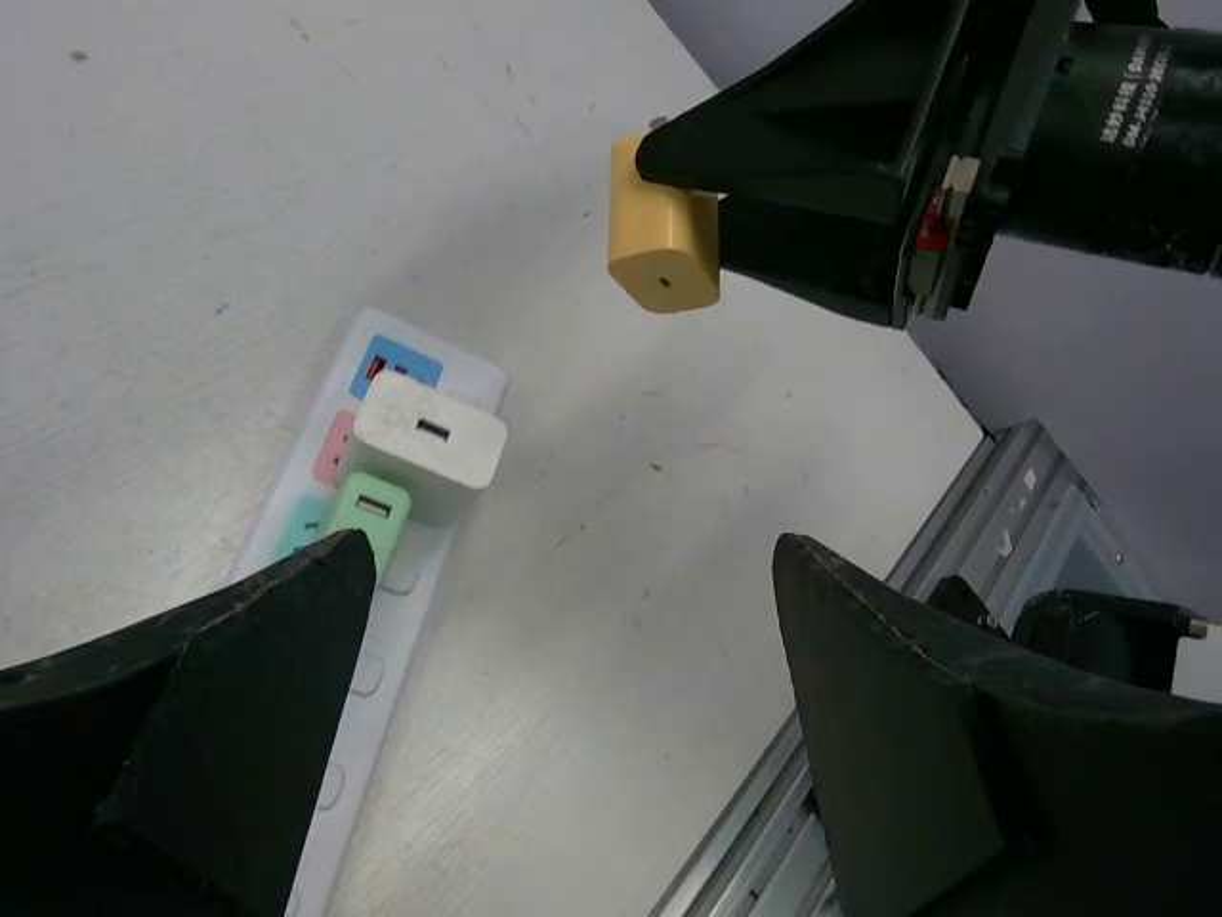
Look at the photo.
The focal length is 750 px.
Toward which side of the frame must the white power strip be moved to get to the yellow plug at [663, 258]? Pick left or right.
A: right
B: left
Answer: A
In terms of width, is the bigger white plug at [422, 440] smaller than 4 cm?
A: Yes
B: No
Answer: B
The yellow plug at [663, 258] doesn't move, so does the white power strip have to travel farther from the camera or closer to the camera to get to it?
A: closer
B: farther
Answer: A
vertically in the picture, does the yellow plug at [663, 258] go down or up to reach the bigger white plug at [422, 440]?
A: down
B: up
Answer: A
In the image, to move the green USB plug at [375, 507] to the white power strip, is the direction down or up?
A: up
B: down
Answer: A
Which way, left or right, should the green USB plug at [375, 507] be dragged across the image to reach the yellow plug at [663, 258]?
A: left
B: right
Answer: B
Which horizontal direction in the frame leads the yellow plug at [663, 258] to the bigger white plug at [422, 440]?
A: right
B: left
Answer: B
